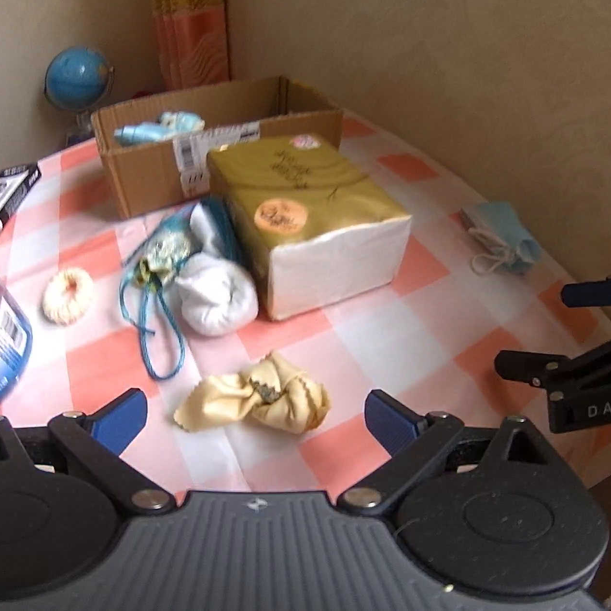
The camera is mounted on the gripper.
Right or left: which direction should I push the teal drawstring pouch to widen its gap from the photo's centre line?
Left.
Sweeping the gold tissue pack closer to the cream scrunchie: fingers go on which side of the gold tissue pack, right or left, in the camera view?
Right.
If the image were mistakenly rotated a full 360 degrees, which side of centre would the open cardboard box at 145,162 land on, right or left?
Left.
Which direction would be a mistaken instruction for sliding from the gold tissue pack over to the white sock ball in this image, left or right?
Right.
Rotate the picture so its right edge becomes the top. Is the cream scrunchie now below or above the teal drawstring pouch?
Below.
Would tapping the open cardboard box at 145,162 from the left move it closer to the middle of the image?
Yes.
